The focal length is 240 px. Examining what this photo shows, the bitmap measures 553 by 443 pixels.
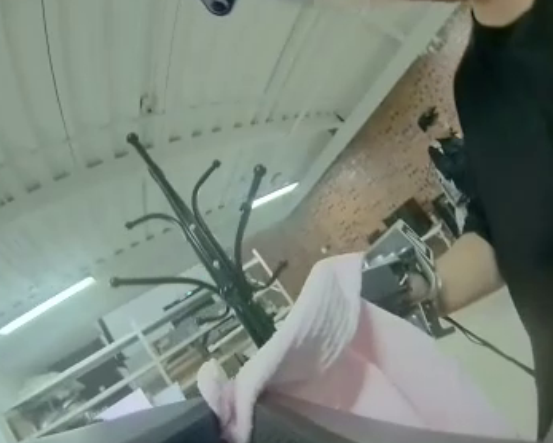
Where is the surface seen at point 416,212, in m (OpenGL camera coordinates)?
(1.886, 0.172, -3.138)

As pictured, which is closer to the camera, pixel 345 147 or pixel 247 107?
pixel 247 107

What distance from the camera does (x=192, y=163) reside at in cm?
239.6

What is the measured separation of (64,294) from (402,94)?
443.1 centimetres

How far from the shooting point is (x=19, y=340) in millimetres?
1768

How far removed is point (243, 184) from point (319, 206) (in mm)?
1533

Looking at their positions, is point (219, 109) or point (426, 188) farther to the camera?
point (426, 188)

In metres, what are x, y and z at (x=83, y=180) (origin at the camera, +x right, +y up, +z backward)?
(-1.387, 0.370, -1.445)

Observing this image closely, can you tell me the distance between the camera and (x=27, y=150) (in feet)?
3.364

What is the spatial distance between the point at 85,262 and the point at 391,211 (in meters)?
4.098

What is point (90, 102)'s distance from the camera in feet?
3.897

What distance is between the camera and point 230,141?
2333 millimetres

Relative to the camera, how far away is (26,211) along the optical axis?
1.133 meters

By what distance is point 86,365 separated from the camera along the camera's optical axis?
1.758 m

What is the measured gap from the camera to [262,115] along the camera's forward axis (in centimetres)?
258.0

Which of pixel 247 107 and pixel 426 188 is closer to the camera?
pixel 247 107

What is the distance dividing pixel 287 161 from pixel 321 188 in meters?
0.799

